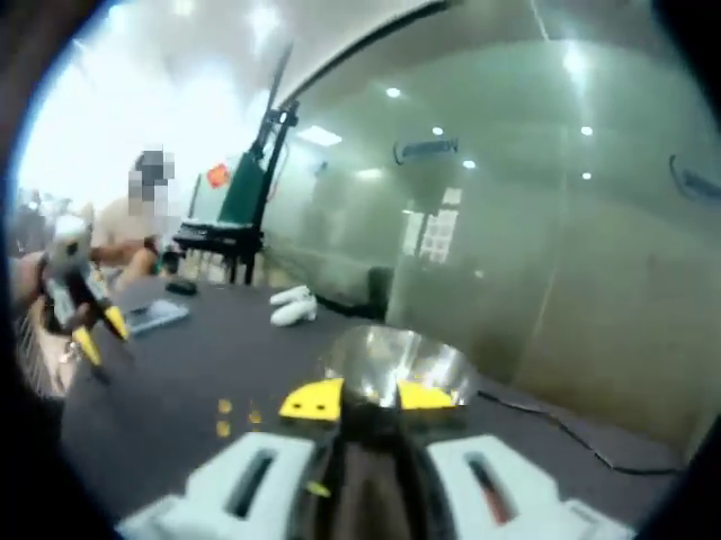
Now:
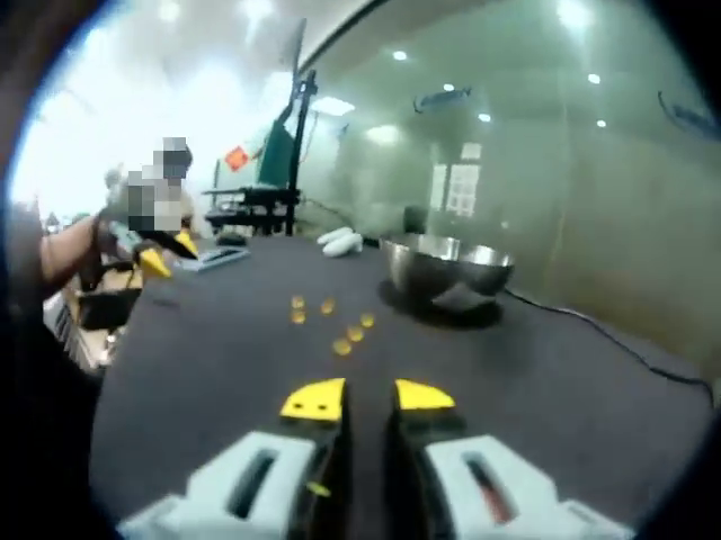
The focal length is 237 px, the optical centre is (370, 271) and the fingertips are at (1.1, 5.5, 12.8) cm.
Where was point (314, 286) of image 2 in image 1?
[257, 363]
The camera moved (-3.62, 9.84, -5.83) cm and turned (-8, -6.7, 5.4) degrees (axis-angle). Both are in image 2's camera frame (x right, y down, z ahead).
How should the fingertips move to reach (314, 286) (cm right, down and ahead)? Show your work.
In image 1: (257, 363)
Lens distortion: too large to triangulate
Estimated depth ≈ 36.5 cm
Right of the camera ≈ -8.8 cm
Down from the camera ≈ 2.4 cm
Offset = (right, down, depth) - fingertips = (-8.8, 2.4, 36.5) - (1.1, 5.5, 12.8) = (-9.9, -3.1, 23.7) cm
Between the fingers? no
